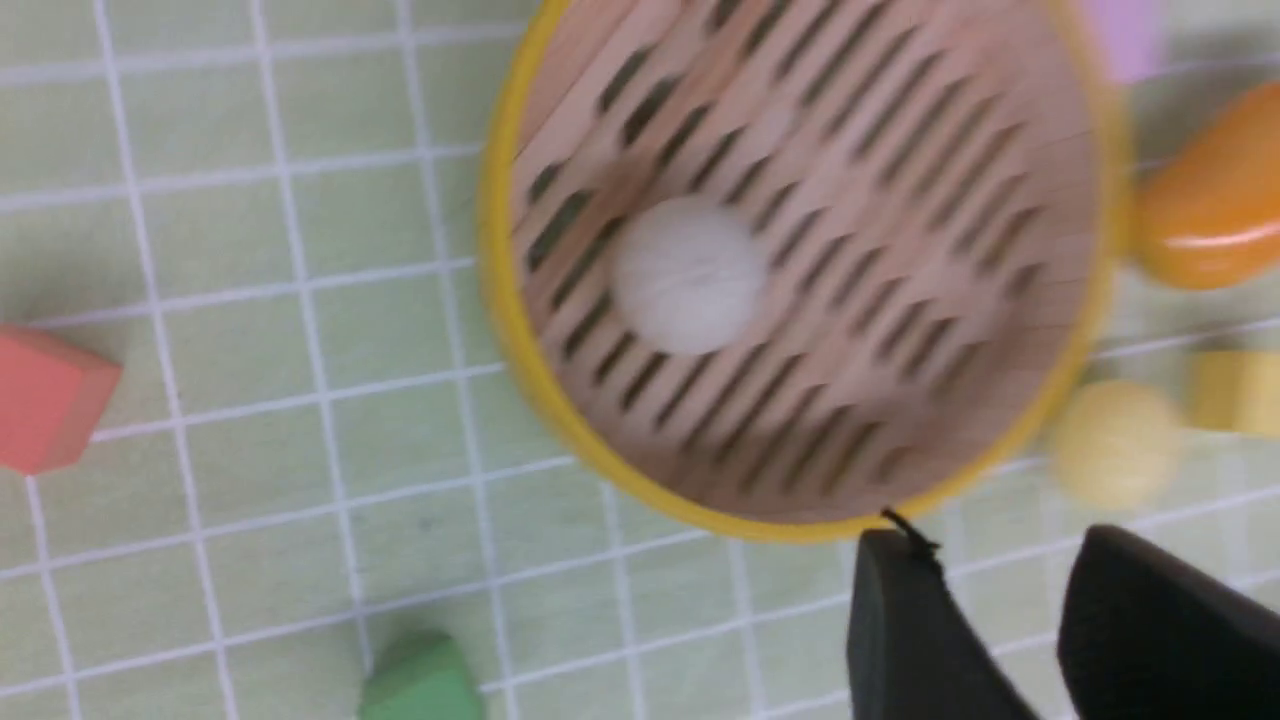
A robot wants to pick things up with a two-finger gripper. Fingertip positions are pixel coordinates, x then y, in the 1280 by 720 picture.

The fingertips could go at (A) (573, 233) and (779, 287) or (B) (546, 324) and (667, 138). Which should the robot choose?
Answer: A

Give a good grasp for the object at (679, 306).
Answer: [[641, 181], [715, 376]]

